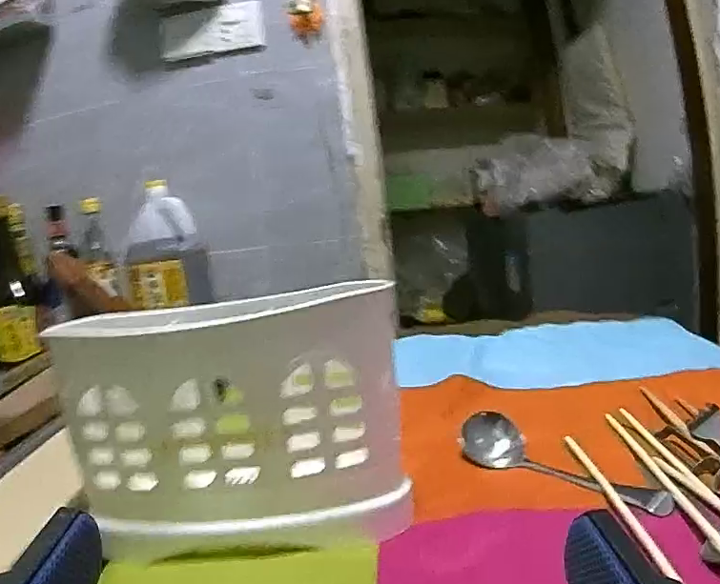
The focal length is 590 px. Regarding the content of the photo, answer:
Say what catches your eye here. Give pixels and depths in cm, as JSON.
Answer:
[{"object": "white perforated plastic caddy", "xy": [235, 427], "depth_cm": 26.6}]

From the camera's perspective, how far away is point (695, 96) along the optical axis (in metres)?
1.005

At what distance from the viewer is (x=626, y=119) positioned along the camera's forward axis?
5.372 ft

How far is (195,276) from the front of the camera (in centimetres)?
88.2

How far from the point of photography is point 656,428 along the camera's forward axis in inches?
14.43

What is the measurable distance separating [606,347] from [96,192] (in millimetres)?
839

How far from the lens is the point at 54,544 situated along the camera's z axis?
87 mm

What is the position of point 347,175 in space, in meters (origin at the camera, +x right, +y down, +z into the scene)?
(-0.019, -0.191, 0.951)

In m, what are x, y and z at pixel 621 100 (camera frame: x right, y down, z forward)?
(0.814, -0.610, 1.634)

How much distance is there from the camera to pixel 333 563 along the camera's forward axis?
0.860ft

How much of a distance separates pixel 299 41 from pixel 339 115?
147 mm

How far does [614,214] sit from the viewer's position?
4.339 feet

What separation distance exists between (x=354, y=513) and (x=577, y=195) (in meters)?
1.303

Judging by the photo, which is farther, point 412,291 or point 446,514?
point 412,291

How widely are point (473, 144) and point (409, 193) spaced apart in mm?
360

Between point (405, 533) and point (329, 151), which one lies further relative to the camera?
point (329, 151)

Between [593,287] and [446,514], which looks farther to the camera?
[593,287]

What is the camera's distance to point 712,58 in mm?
930
